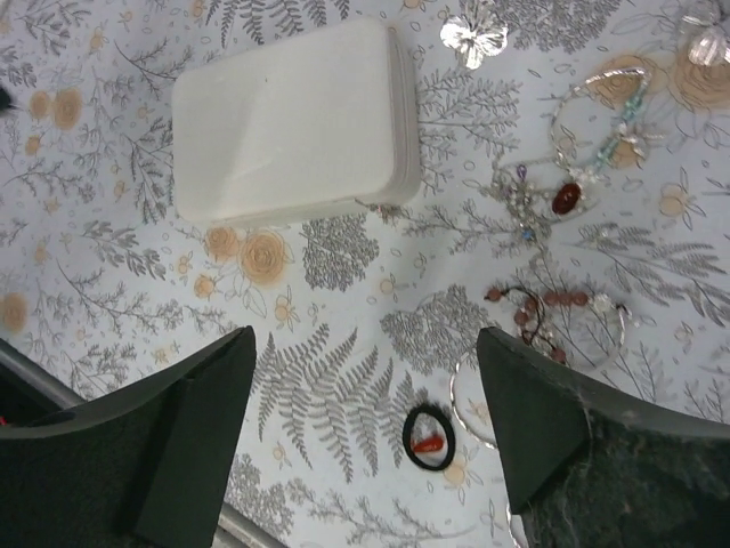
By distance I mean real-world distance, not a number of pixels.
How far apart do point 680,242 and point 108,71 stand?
45.5 centimetres

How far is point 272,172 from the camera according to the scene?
0.266 m

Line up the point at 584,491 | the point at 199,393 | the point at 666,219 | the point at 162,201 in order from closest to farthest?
1. the point at 584,491
2. the point at 199,393
3. the point at 666,219
4. the point at 162,201

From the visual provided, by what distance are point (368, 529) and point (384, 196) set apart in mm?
213

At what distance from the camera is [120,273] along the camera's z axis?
0.378m

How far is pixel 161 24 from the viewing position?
370 millimetres

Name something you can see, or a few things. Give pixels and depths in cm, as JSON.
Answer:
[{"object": "red-stoned charm", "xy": [561, 201], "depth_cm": 24.8}]

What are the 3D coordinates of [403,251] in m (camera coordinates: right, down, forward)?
(0.022, -0.018, 0.287)

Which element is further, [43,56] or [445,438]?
[43,56]

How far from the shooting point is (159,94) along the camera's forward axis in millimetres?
368

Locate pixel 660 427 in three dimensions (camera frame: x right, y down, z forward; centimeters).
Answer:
(4.4, 2.2, 6.7)

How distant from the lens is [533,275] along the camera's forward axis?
0.258 meters

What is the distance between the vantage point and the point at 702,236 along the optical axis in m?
0.228

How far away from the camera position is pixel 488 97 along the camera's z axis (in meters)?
0.270

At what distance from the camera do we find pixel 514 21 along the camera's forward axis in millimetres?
266

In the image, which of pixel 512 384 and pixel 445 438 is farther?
pixel 445 438

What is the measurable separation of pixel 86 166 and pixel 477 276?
359 mm

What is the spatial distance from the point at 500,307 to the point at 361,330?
9.0 centimetres
